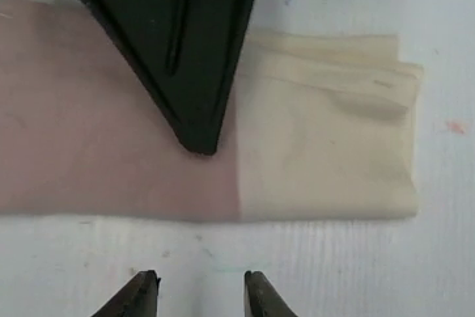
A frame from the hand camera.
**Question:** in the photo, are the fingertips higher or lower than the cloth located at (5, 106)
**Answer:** lower

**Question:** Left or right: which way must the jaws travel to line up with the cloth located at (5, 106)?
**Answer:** left

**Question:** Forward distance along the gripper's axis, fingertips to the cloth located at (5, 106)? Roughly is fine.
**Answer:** 10 cm

